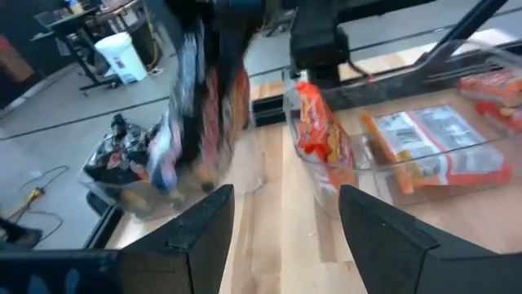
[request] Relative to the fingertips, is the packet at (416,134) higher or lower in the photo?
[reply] Higher.
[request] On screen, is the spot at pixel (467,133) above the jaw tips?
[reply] Yes.
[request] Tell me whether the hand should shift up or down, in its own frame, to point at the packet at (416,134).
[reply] Down.
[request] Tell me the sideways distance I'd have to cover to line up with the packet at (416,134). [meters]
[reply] Right by 0.178 m.
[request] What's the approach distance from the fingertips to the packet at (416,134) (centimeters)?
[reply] Approx. 21.5 cm.
